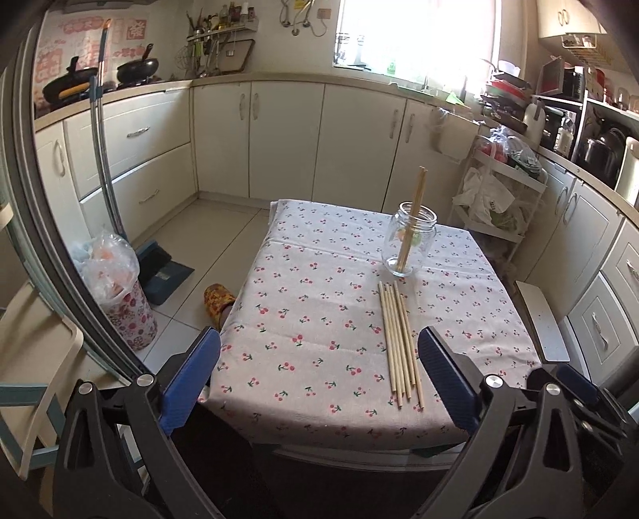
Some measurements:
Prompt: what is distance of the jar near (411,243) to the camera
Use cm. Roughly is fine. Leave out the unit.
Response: 39

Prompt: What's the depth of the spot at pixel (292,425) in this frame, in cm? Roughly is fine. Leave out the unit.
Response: 22

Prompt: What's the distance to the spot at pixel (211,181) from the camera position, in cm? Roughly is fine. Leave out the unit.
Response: 135

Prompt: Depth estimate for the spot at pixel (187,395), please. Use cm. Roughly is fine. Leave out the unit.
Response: 7

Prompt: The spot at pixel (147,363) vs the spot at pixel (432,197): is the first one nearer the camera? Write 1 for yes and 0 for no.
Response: 1

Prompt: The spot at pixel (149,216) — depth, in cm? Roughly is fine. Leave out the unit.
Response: 103

